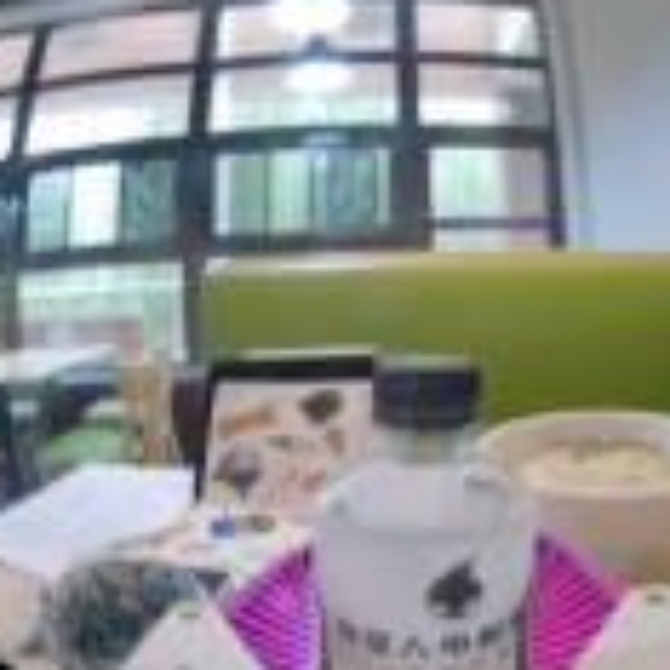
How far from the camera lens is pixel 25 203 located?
2.827 meters

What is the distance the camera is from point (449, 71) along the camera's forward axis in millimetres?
2929

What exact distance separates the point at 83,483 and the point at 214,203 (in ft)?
8.654

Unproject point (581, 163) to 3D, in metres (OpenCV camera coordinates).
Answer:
(1.470, -1.074, 2.672)

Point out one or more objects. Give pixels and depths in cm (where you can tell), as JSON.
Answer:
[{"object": "white bowl", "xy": [615, 455], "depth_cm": 35.6}, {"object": "open booklet", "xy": [60, 523], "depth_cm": 45.5}, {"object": "clear water bottle", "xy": [420, 564]}]

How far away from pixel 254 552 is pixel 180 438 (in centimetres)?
263.2

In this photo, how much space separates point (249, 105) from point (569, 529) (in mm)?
3210

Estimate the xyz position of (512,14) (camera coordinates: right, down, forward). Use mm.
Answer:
(1170, -2337, 2896)

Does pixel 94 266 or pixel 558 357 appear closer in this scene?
pixel 558 357

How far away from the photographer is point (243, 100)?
2955 millimetres

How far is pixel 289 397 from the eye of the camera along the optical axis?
572mm

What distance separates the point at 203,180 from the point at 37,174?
1.258 metres

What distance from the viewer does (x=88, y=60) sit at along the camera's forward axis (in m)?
2.788

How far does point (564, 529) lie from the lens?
0.883 feet

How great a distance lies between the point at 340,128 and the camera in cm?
296.8

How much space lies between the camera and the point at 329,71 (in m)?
2.213

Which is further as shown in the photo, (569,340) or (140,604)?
(569,340)

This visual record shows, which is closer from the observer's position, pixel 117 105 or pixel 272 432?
pixel 272 432
